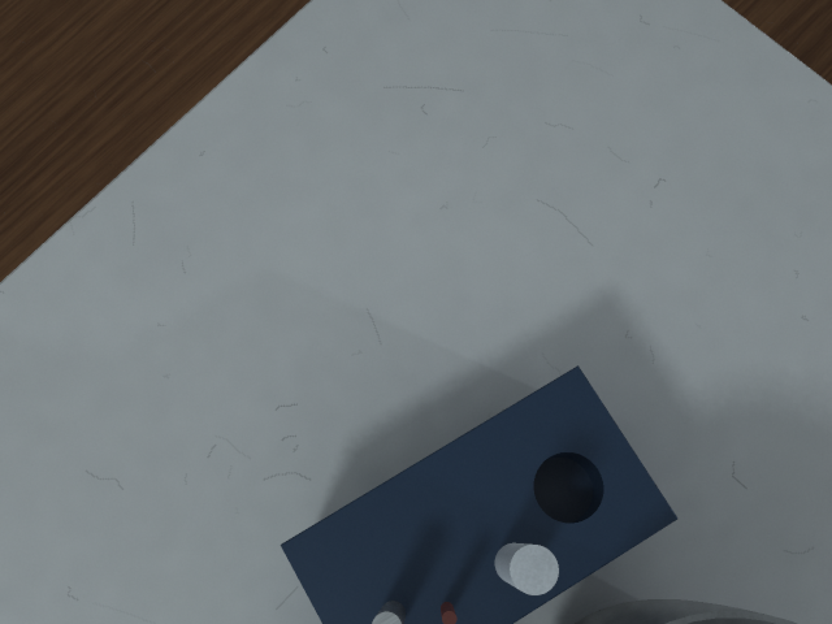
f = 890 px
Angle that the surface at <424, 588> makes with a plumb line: 90°
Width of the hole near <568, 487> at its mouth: 23 millimeters
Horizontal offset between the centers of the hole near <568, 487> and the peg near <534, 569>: 30 millimeters
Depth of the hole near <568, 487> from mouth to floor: 20 millimeters
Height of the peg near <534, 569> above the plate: 55 millimeters
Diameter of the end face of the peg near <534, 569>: 13 millimeters
